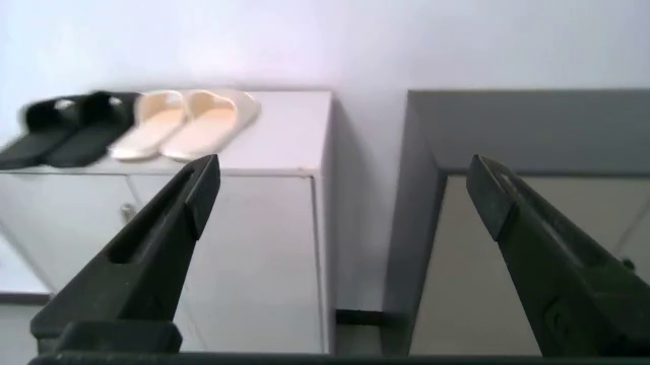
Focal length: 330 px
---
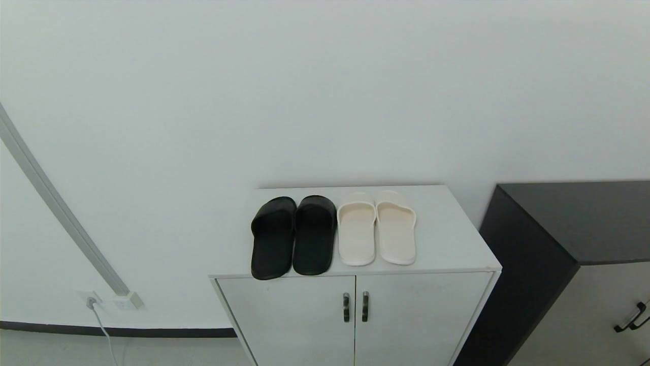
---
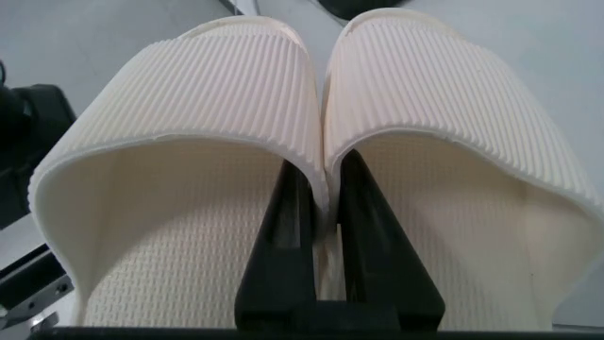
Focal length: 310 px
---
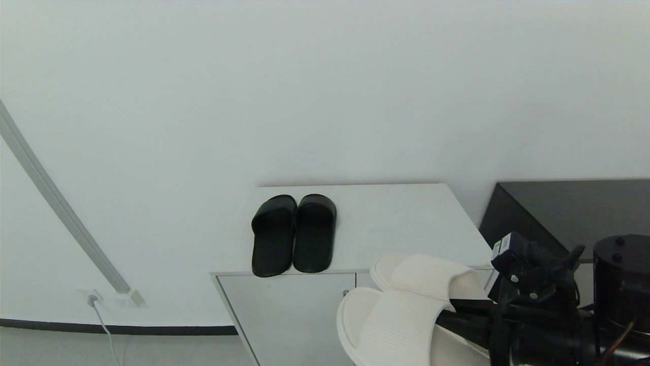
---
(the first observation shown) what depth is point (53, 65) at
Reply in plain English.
0.670 meters, roughly.
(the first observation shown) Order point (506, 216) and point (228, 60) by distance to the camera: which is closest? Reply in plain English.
Point (506, 216) is the nearer one.
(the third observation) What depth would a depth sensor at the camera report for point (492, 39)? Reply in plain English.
Depth: 0.306 meters.
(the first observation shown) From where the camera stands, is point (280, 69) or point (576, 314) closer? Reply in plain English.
Point (576, 314), it seems.
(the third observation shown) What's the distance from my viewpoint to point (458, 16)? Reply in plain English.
Around 0.326 meters.
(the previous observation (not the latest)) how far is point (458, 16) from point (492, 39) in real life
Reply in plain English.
0.045 meters
